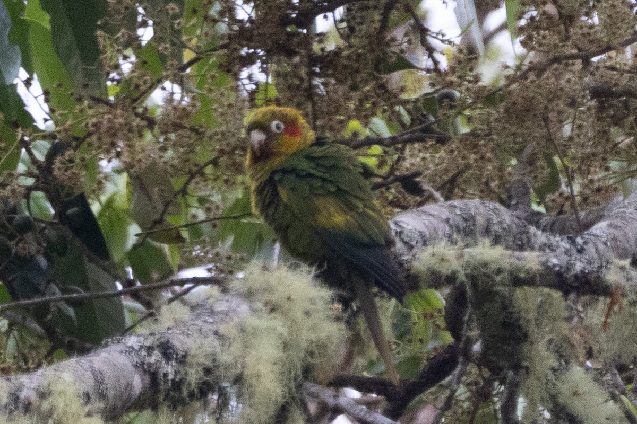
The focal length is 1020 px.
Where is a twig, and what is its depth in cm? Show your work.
Location: (565, 171)
Endpoints: (544, 114), (582, 230)
Size in the image = sqrt((582 - 544)^2 + (230 - 114)^2) = 122 px
True size: about 8.9 cm
Depth = focal length * true size / size in the image = 1020 * 8.9 / 122 = 74.4 cm
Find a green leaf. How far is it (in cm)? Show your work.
Location: (50, 66)
Endpoints: (29, 0), (66, 121)
Size in the image = sqrt((66 - 29)^2 + (121 - 0)^2) = 127 px
True size: about 9.6 cm
Depth = focal length * true size / size in the image = 1020 * 9.6 / 127 = 77.1 cm
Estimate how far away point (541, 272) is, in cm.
66.8
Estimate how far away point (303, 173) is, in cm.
76.8
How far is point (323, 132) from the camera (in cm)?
81.4
